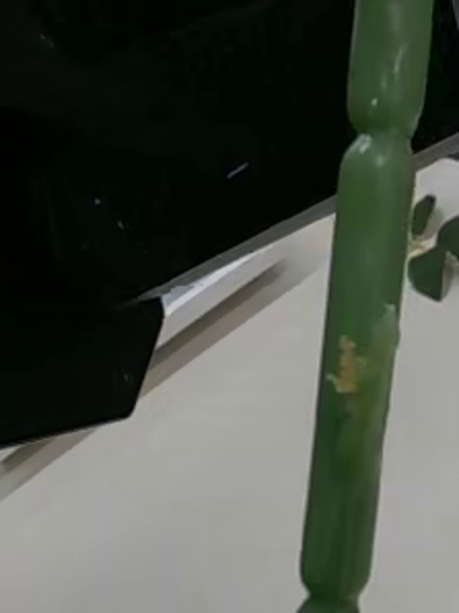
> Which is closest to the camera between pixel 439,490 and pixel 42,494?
pixel 439,490
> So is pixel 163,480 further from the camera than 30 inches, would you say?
no
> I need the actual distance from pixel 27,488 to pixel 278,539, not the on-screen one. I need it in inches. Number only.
10.4
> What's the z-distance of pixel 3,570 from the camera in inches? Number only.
23.6
